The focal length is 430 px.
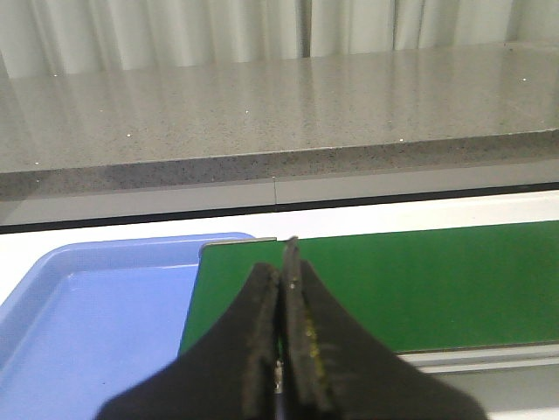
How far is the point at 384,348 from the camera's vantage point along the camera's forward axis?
0.071m

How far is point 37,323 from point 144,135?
31.3 cm

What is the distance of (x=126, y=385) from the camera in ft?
1.235

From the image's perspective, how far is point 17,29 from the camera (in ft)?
3.356

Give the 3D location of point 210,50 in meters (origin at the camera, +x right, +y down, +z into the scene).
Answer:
(-0.173, -0.349, 1.072)

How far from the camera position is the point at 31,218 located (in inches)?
24.16

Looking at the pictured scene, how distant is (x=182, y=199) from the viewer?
2.005 ft

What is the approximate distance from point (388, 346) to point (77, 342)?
11.88 inches

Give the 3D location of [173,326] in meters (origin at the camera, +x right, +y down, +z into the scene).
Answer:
(-0.107, 0.137, 0.433)

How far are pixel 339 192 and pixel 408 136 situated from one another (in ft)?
0.400

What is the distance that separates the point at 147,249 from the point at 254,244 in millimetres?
157

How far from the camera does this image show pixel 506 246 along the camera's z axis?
401 mm

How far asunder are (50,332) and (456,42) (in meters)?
1.094

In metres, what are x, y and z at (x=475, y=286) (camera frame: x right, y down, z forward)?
(0.161, 0.079, 0.357)

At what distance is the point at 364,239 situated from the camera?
42.8 cm

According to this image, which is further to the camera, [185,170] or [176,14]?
[176,14]

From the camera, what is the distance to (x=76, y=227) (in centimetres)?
62.0

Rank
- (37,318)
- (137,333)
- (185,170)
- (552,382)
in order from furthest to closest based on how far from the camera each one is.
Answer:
(185,170)
(37,318)
(137,333)
(552,382)

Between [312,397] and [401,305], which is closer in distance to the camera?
[312,397]

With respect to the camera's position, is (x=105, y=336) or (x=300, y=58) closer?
(x=105, y=336)

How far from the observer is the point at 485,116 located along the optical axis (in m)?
0.640

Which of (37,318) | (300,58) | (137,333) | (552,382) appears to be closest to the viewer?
(552,382)

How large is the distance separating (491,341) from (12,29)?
116.9cm
